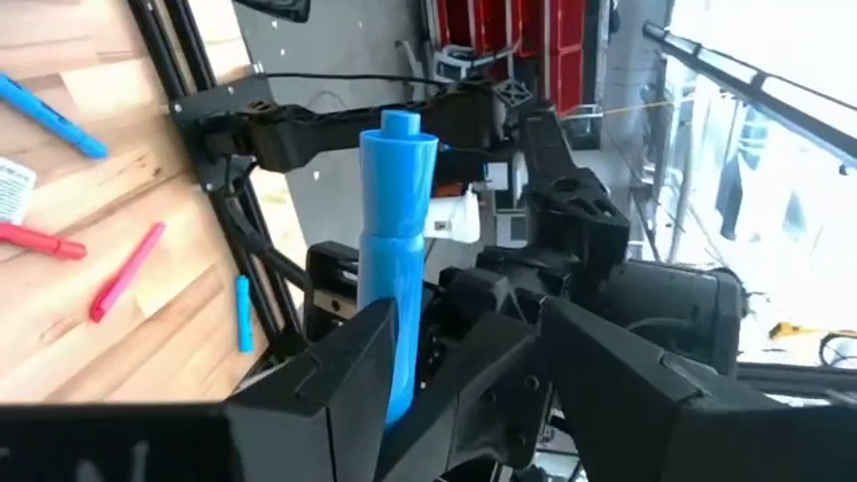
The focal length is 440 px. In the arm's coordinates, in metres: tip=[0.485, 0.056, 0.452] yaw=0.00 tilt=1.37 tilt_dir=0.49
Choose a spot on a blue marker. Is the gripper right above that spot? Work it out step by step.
Blue marker: pixel (398, 228)
Spot straight below the gripper: (411, 320)
Error right in the picture ≈ -0.012 m
Error up in the picture ≈ 0.022 m
Picture right, in the arm's axes = (cos(yaw), sin(yaw)) = (cos(0.00), sin(0.00)) = (1.000, 0.000)
Picture up, in the arm's axes = (-sin(yaw), cos(yaw)) = (0.000, 1.000)
Move = error right * picture right + error up * picture up = -0.012 * (1.000, 0.000) + 0.022 * (0.000, 1.000) = (-0.012, 0.022) m
Goal = tip + move = (0.485, 0.056) + (-0.012, 0.022) = (0.473, 0.078) m
Length of the move = sqrt((-0.012)^2 + 0.022^2) = 0.025 m
Lined up (within 0.02 m)? 0.025 >= 0.02, so no
